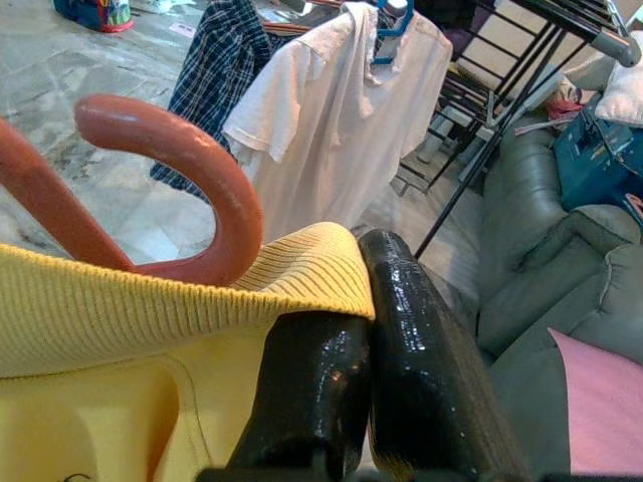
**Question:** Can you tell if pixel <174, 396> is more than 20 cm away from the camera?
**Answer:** No

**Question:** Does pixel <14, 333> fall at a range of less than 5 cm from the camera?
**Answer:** No

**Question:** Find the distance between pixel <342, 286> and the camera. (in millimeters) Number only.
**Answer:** 65

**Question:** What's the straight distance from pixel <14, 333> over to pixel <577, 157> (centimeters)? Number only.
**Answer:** 143.5

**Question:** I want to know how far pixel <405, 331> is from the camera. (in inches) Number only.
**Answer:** 2.3

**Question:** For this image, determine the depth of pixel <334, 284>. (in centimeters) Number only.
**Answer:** 6.5

